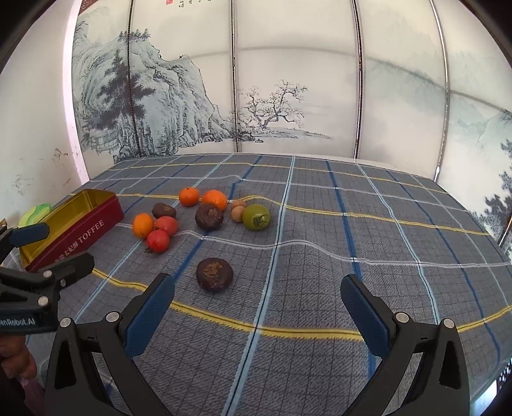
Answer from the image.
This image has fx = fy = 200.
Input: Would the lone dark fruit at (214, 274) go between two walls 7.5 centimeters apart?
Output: yes
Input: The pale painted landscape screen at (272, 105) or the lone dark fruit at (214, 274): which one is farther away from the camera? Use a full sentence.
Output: Of the pair the pale painted landscape screen at (272, 105) and the lone dark fruit at (214, 274), the one farther out is the pale painted landscape screen.
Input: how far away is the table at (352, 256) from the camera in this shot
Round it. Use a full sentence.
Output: From the viewpoint of this photo, the table at (352, 256) is 23 centimeters away.
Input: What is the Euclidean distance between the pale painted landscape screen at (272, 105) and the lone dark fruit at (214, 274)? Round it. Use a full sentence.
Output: Between the pale painted landscape screen at (272, 105) and the lone dark fruit at (214, 274), the distance is 71 centimeters.
